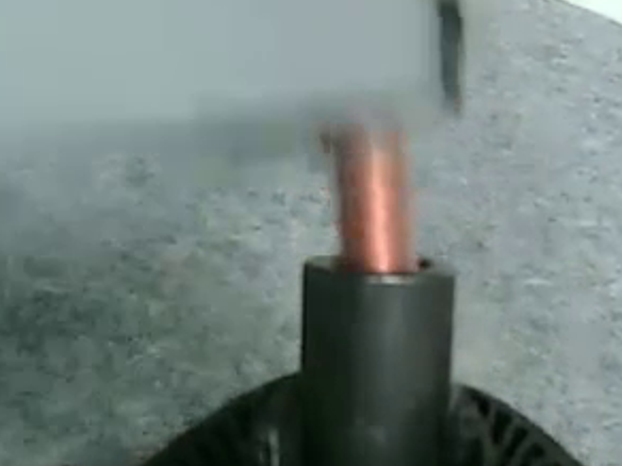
How far away from the viewer does the spot at pixel (211, 381) sit? Round it.
=> Roughly 0.27 m.
hey which is further back, the spot at pixel (435, 418) or the spot at pixel (137, 252)
=> The spot at pixel (137, 252) is further.
please estimate depth for the spot at pixel (461, 275)
Round it.
=> It's about 0.31 m away.
Quick one: depth of the spot at pixel (350, 405)? Round it.
=> Approximately 0.12 m.
distance camera the spot at pixel (246, 156)
Round it.
=> It's roughly 0.35 m from the lens.
